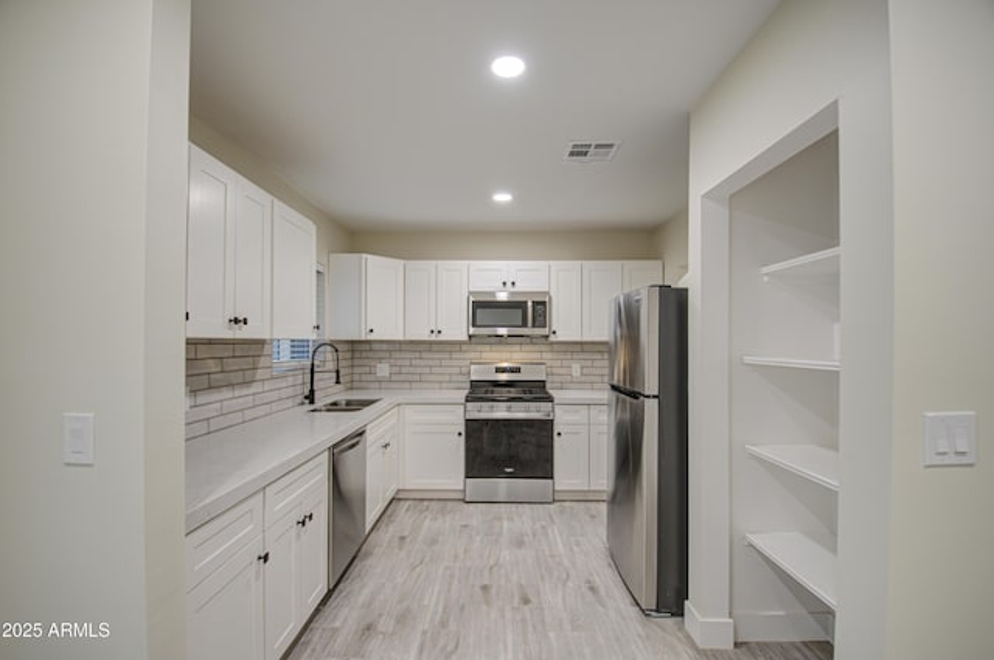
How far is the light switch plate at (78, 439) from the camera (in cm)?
107.9
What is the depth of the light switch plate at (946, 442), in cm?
103.8
